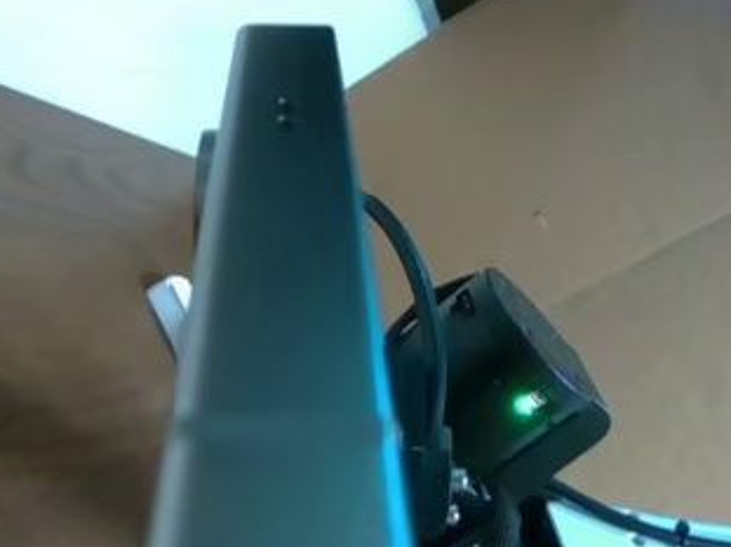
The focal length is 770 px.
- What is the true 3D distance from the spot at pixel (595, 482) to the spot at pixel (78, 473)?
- 71.9 cm
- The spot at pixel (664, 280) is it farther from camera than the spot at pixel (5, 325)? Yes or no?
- Yes
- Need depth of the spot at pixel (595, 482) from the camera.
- 100.0 cm
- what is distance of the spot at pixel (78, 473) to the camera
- 48.9 cm
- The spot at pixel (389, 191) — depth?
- 108.7 cm
